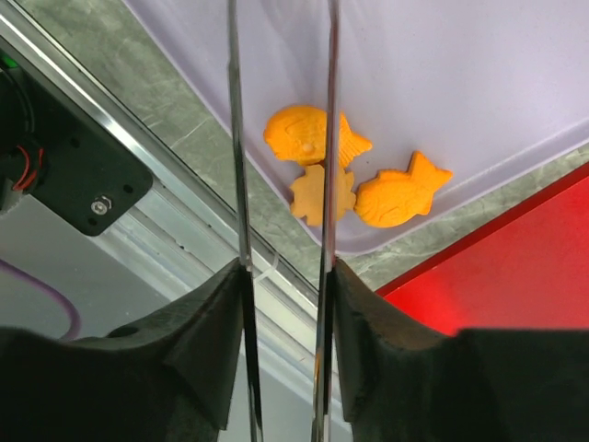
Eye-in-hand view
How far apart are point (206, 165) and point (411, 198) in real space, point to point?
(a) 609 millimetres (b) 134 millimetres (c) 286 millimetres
b
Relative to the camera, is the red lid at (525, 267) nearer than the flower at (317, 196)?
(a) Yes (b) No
b
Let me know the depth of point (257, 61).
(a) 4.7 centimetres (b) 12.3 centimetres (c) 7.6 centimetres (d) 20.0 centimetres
d
